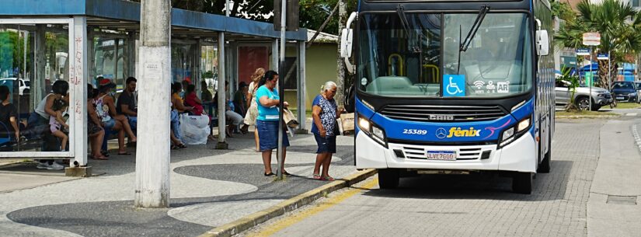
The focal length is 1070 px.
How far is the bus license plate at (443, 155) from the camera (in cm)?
1338.3
